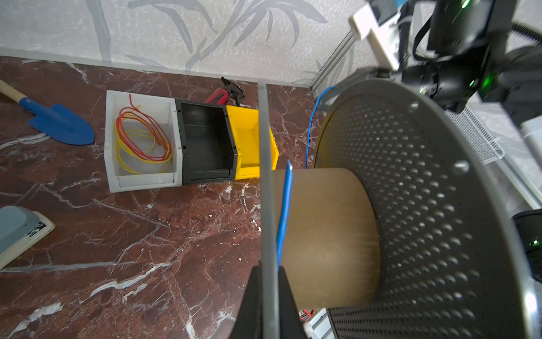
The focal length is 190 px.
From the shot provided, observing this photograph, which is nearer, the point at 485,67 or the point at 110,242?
the point at 485,67

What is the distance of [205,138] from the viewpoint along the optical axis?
520mm

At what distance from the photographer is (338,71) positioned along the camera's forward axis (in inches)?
34.24

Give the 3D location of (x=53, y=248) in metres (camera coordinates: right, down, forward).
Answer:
(-0.345, 0.118, 0.302)

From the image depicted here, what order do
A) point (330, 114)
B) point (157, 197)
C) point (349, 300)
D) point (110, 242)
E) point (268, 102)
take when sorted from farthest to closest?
point (268, 102) > point (157, 197) > point (110, 242) > point (330, 114) > point (349, 300)

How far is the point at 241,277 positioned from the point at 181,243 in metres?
0.146

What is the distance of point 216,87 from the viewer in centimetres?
62.4

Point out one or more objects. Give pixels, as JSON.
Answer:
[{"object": "cardboard core", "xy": [322, 219]}]

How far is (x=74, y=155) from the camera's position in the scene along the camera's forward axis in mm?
366

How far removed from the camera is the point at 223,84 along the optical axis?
0.647 m

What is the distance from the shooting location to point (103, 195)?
14.25 inches

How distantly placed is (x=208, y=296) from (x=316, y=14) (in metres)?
0.830

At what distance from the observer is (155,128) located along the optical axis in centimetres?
44.3

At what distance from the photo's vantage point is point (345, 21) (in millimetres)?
733

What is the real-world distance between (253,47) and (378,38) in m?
0.519

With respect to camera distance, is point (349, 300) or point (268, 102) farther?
point (268, 102)

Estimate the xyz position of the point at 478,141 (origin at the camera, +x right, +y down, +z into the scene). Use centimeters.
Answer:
(59.7, -7.4, 54.3)

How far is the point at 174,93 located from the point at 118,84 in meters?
0.123
